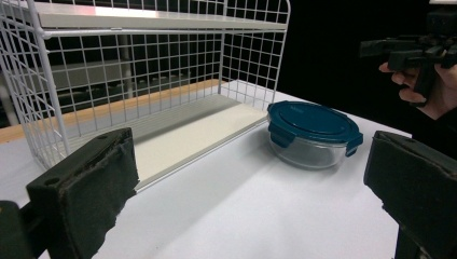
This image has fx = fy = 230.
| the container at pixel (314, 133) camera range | 13.8 in. |
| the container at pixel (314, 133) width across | 5.7 in. |
